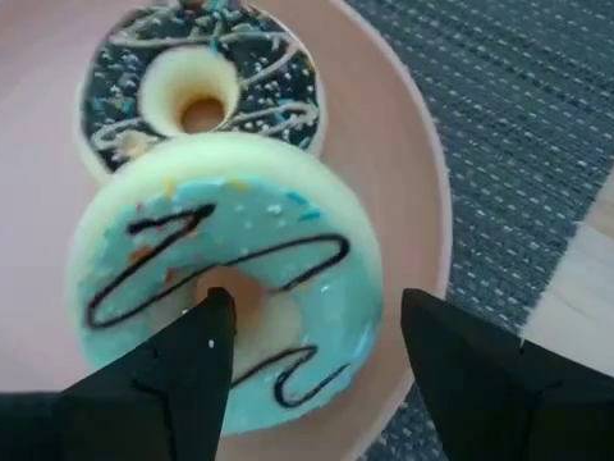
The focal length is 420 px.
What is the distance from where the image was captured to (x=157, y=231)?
3.50 inches

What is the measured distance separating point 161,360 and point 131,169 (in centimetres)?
4.6

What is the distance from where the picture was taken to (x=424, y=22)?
0.561 ft

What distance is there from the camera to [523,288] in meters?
0.15

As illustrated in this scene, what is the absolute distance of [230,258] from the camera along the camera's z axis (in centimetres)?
9.5

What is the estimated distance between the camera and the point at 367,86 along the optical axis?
0.457 ft

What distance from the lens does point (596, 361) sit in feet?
0.47

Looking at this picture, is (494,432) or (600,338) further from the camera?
(600,338)

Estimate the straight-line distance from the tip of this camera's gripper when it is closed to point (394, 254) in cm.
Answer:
3.6

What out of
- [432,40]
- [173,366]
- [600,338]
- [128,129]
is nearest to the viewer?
[173,366]

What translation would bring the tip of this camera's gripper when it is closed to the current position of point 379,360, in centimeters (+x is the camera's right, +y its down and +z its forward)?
(1.8, 1.9, 1.3)

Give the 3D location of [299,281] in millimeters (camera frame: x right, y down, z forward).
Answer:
(-2, 12, 101)

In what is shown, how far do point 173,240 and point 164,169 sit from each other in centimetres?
1.5

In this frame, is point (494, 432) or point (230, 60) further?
point (230, 60)

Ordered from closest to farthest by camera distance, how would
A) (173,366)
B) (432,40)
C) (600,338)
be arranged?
(173,366)
(600,338)
(432,40)

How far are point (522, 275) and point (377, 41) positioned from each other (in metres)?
0.09

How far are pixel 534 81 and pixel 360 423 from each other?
5.55 inches

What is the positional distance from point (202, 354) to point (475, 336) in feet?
0.17

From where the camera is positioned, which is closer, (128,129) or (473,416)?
(473,416)

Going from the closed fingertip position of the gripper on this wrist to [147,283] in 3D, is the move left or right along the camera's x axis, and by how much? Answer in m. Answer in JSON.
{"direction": "left", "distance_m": 0.040}

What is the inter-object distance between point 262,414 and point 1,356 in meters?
0.10

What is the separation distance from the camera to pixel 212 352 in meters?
0.08

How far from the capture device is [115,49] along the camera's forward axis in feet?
0.42

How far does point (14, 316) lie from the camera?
14.0 cm

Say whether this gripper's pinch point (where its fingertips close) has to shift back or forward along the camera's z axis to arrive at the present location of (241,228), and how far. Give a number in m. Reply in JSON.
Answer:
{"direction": "back", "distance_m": 0.017}

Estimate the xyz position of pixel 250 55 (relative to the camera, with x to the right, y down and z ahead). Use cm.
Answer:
(-1.8, -5.4, 12.8)

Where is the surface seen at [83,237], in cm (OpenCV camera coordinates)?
(-5.1, 0.2, 9.1)
